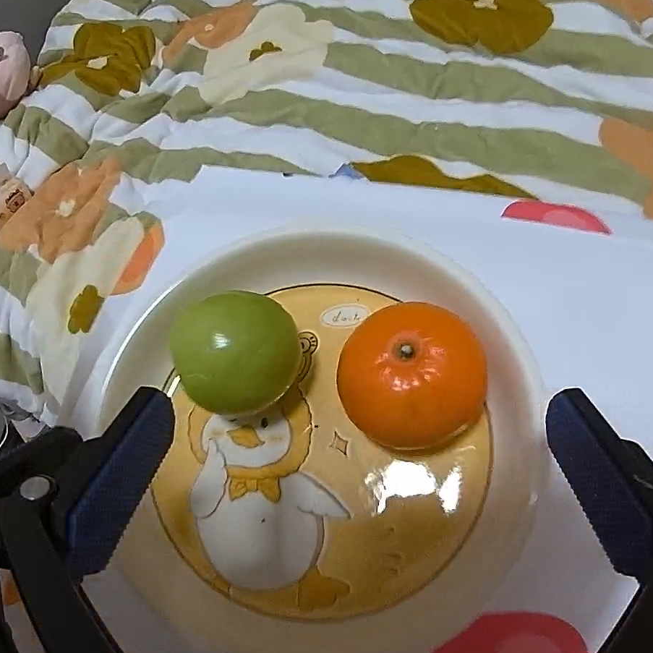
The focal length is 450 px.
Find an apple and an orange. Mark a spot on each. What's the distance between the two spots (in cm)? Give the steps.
Apple: at (234, 354), depth ≈ 16.6 cm
Orange: at (411, 376), depth ≈ 14.8 cm
Difference across the image ≈ 6.6 cm
Depth difference = 16.6 - 14.8 = 1.8 cm
Total distance = √(difference across the image² + depth difference²) = √(6.6² + 1.8²) = 6.8 cm
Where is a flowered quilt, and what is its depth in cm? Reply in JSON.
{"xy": [428, 76], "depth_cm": 60.5}
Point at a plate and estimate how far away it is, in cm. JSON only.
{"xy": [515, 351], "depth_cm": 16.2}
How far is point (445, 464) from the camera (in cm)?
16.8
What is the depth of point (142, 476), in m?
0.088
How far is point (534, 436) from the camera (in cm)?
14.3
